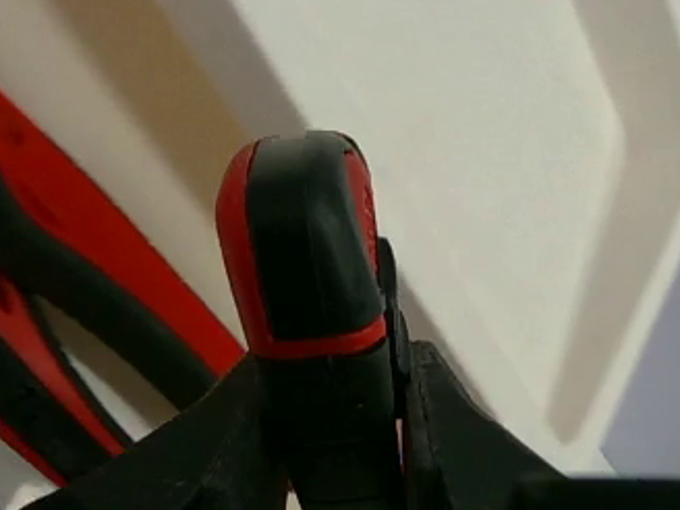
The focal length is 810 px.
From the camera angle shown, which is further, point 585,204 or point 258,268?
point 585,204

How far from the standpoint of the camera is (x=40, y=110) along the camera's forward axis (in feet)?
0.747

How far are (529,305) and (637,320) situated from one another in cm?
5.1

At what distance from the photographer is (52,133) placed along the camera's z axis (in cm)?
23.1

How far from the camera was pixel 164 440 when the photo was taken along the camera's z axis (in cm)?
9.6

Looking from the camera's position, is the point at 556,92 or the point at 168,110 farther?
the point at 556,92

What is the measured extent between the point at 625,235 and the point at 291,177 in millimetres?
251

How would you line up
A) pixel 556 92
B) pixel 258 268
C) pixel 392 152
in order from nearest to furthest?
pixel 258 268 < pixel 392 152 < pixel 556 92

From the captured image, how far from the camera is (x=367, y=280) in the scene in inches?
4.12

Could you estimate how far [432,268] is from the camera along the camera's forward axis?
0.210 m

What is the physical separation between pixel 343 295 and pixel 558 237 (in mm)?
208

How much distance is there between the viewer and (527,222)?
27.5 centimetres

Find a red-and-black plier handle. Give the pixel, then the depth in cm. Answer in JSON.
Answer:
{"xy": [316, 338], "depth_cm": 10.5}

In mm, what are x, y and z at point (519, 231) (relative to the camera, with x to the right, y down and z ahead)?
(60, -8, 269)

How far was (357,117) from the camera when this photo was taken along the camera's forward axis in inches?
7.50

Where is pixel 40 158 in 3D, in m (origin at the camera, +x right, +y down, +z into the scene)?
(-0.071, -0.023, 0.195)

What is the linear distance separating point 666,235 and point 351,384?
242mm

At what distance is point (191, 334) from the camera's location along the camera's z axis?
0.748ft
